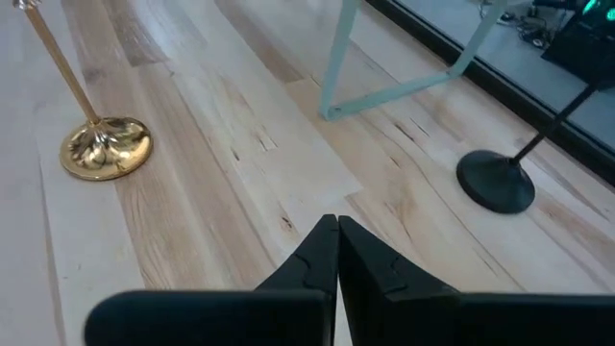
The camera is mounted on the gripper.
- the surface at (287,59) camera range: 36 cm.
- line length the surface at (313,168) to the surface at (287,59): 16 cm.
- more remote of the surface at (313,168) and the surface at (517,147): The surface at (517,147).
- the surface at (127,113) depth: 28 cm.
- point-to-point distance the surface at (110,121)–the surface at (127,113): 3 cm.
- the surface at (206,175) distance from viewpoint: 25 cm.
